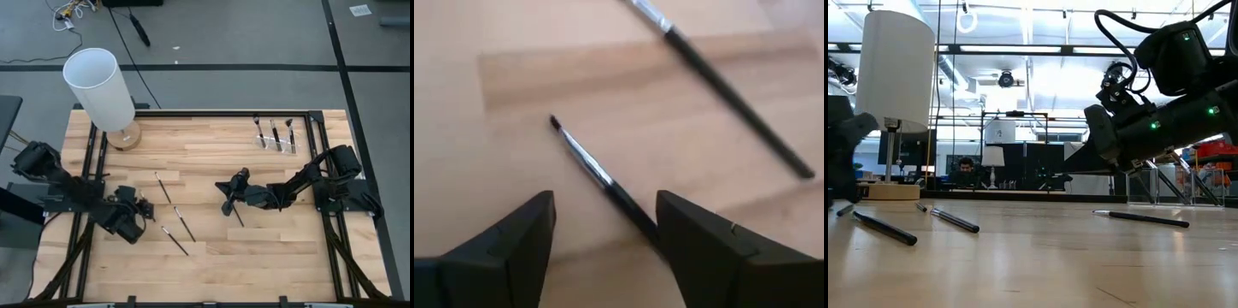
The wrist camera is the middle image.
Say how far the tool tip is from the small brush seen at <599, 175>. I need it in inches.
0.6
